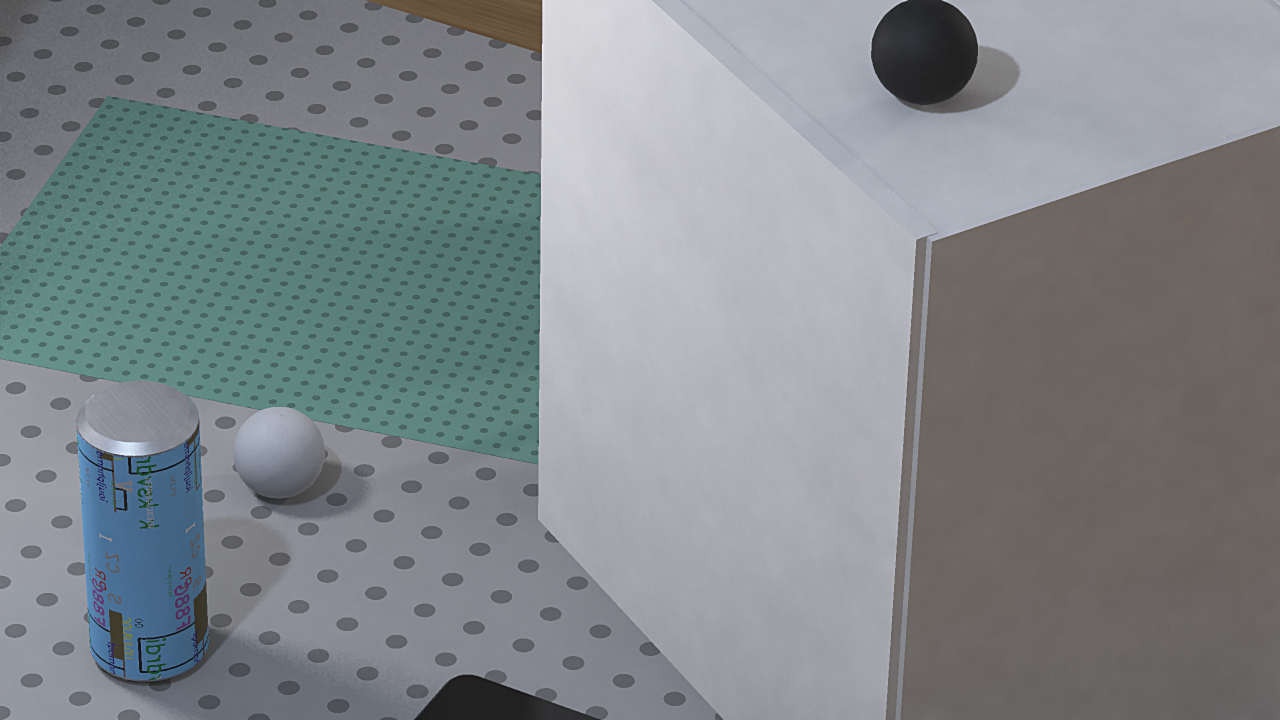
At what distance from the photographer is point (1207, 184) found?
6.349 ft

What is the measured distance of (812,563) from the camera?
2.028m

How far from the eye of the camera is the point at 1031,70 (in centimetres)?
196.9

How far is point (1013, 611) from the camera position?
201.2 cm

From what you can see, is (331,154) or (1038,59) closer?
(1038,59)

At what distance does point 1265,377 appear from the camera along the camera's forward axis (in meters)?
2.018

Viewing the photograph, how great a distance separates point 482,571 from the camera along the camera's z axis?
2232 mm

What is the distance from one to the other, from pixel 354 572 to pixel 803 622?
26.8cm

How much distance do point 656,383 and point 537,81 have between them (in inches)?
19.23

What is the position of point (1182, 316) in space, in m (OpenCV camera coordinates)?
(0.220, -0.018, 1.970)

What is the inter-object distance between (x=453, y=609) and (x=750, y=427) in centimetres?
22.9

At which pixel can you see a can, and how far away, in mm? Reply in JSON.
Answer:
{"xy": [143, 530], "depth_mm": 2107}

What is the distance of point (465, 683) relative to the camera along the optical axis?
2.154 meters

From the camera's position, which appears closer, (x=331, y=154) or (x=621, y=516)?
(x=621, y=516)

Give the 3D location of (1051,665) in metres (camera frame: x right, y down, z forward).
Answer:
(0.173, 0.129, 2.044)

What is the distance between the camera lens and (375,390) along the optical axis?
92.22 inches

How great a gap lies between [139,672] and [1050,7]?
505 millimetres

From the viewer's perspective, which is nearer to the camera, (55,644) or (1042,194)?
(1042,194)
